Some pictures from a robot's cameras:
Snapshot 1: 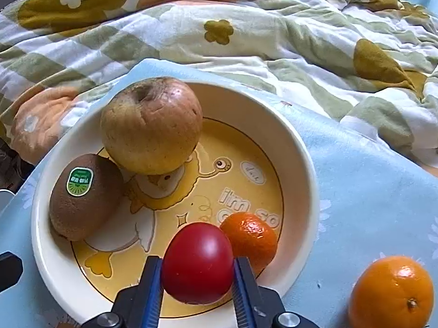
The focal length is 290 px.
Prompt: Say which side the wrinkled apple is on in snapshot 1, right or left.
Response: Left.

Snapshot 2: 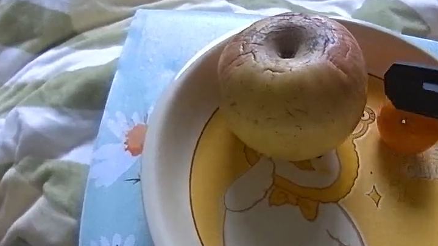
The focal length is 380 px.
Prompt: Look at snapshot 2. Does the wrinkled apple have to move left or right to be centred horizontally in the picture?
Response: Left.

